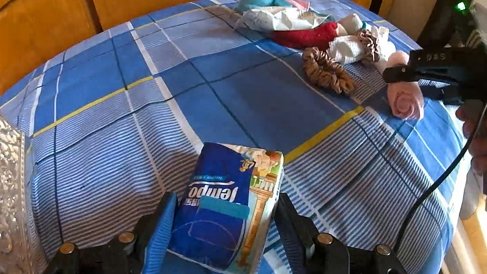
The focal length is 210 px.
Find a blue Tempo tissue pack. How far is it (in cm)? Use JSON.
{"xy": [227, 207], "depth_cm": 9.8}
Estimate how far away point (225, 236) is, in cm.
9.0
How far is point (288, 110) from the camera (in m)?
0.187
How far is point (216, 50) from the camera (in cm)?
24.8
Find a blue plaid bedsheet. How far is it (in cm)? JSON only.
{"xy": [117, 94], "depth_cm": 20.5}
